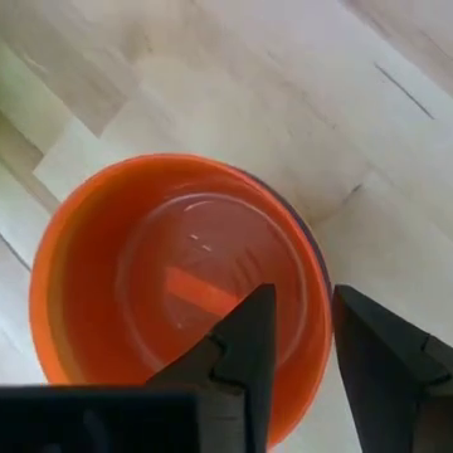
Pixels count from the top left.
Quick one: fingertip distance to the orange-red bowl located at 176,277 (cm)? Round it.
Distance from the claw tips to the orange-red bowl located at 176,277 is estimated at 8 cm.

